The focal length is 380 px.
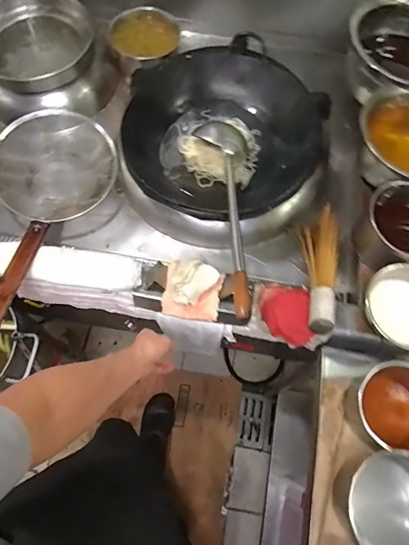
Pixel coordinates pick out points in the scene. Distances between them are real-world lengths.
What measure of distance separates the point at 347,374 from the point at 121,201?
66.1cm

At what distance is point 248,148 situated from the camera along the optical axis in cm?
90.9

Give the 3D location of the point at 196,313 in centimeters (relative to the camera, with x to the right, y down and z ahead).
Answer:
(-1.6, 8.3, 77.3)

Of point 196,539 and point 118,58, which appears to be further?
point 196,539

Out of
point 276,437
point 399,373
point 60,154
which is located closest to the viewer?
point 399,373

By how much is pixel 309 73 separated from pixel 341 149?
0.313 meters

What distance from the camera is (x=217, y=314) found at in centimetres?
77.7

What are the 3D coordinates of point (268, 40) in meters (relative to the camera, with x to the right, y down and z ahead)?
(0.180, -0.653, 1.065)

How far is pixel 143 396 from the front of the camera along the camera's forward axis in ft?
4.783

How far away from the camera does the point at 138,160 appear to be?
2.686 feet

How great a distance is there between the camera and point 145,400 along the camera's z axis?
1.447 meters

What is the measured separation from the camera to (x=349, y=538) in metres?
0.656

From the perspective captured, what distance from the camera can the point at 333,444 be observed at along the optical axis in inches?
28.38

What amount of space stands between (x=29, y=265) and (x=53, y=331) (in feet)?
2.482

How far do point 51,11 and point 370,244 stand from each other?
0.990m

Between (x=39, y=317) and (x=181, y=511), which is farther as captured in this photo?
(x=181, y=511)

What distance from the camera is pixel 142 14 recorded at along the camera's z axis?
100.4 centimetres

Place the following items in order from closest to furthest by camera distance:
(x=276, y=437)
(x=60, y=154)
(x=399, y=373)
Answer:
1. (x=399, y=373)
2. (x=60, y=154)
3. (x=276, y=437)

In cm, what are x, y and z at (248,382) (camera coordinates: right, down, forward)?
(16.9, 41.9, 143.8)

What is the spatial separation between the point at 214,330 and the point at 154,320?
5.24 inches

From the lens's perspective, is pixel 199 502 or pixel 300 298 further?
pixel 199 502

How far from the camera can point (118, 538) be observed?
40.9cm

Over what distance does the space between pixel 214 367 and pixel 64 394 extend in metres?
1.132
